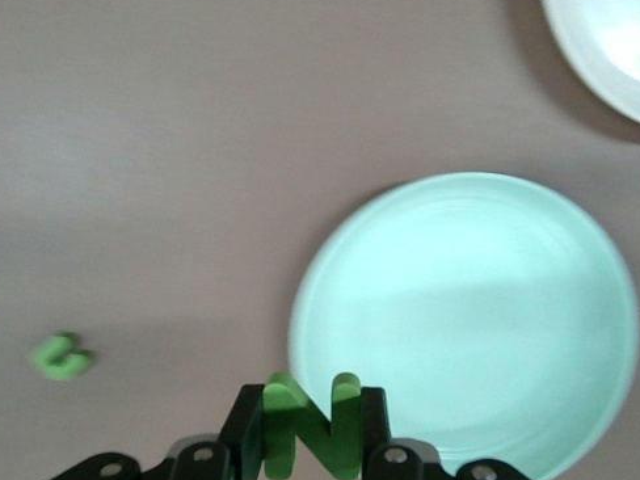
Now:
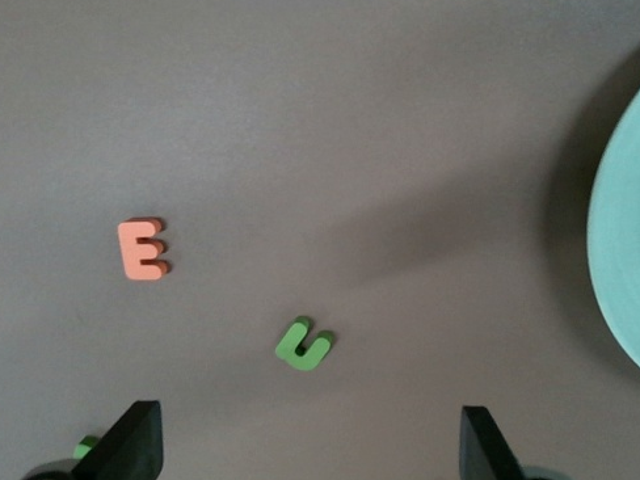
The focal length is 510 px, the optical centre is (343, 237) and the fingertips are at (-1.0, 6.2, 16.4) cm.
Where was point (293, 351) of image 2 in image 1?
[48, 360]
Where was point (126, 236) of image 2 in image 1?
out of view
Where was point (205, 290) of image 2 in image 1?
out of view
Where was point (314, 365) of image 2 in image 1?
[64, 377]
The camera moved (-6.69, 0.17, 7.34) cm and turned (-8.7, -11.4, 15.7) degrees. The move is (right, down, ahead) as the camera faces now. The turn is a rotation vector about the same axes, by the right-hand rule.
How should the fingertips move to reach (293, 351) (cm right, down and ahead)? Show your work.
In image 1: (48, 360)
Lens distortion: small
Corrected for the turn = (48, 360) rotated by (8.7, 11.4, -15.7) degrees = (205, 328)
Disparity in x = 205 − 293 = -88 px
Pixels from centre = 205 − 343 = -138 px
Depth = (focal length × move right − pixels from centre × move ahead) ÷ disparity = (510 × (-6.69) − (-138) × 7.34) ÷ (-88) = (-3411.9 − (-1012.92)) ÷ (-88) = -2398.98 ÷ (-88) = 27.3 cm
Right of the camera = (x − centre x) × depth ÷ focal length = (293 − 343) × 27.3 ÷ 510 = -2.7 cm
Down from the camera = (y − centre y) × depth ÷ focal length = (351 − 237) × 27.3 ÷ 510 = 6.1 cm
From the fingertips = (right, down, depth) − fingertips = (-2.7, 6.1, 27.3) − (-1.0, 6.2, 16.4) = (-1.7, -0.1, 10.9) cm
Is that point where the fingertips would close? no
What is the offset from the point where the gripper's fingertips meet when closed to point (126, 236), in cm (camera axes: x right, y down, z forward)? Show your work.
In image 1: out of view, so can't triangulate
Depth by eye ≈ 26.1 cm
Right of the camera = (x − centre x) × depth ÷ focal length = (126 − 343) × 26.1 ÷ 510 = -11.1 cm
Down from the camera = (y − centre y) × depth ÷ focal length = (236 − 237) × 26.1 ÷ 510 = -0.1 cm
From the fingertips = (right, down, depth) − fingertips = (-11.1, -0.1, 26.1) − (-1.0, 6.2, 16.4) = (-10.1, -6.3, 9.7) cm
Is that point where the fingertips would close? no
